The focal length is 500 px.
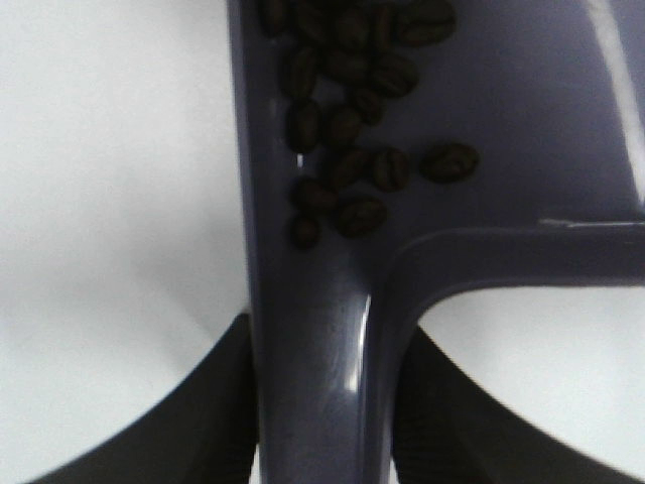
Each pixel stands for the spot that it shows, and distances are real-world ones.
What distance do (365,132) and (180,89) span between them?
0.05 m

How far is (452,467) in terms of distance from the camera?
0.07 m

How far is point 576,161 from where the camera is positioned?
126 mm

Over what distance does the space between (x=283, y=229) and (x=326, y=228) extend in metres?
0.01

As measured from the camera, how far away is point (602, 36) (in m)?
0.12

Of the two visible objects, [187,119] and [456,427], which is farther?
[187,119]

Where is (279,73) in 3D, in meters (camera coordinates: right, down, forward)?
(-0.010, -0.035, 0.118)

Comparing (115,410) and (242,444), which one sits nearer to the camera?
(242,444)

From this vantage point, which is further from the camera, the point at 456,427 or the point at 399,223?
the point at 399,223

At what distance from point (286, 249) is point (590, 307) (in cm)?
8.6

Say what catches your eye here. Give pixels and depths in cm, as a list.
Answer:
- coffee bean [348, 131]: 11.7 cm

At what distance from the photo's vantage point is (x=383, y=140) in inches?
4.76

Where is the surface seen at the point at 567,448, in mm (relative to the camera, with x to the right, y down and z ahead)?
(33, 31, 68)

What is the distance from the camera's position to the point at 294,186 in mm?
124

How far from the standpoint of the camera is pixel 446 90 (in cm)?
11.9

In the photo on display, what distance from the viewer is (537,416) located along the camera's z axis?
15.4cm

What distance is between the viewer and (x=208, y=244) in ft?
0.45

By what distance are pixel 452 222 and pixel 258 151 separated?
53 millimetres
